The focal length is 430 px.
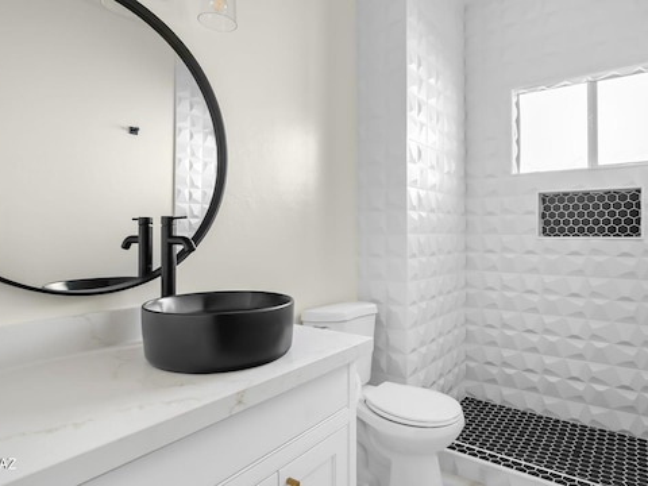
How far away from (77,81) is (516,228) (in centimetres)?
235

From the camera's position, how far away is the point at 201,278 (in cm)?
154

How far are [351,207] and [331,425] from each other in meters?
1.38

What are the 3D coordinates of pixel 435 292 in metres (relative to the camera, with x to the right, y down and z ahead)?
(0.65, 0.29, 2.43)

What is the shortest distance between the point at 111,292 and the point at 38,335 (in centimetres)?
21

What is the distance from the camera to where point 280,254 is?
73.8 inches

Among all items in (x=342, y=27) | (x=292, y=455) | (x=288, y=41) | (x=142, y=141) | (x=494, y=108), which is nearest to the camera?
(x=292, y=455)

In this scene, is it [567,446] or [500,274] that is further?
[500,274]

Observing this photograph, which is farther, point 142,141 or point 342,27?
point 342,27

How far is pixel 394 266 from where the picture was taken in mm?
2219

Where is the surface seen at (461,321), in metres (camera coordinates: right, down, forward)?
(0.90, 0.52, 2.74)

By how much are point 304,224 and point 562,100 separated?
1.80 m

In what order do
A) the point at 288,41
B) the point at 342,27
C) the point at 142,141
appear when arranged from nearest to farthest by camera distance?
the point at 142,141 < the point at 288,41 < the point at 342,27

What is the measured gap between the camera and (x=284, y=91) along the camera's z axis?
190 centimetres

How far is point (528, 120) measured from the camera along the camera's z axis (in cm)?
263

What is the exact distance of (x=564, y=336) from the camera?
7.94ft

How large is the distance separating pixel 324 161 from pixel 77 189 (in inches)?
46.5

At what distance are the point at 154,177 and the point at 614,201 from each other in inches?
91.9

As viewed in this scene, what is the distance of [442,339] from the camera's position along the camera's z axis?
2.51 meters

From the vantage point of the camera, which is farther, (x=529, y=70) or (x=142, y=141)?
(x=529, y=70)

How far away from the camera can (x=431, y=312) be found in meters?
2.40

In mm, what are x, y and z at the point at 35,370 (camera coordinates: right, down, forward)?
(-682, 304, 1053)

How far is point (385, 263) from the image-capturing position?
2253mm
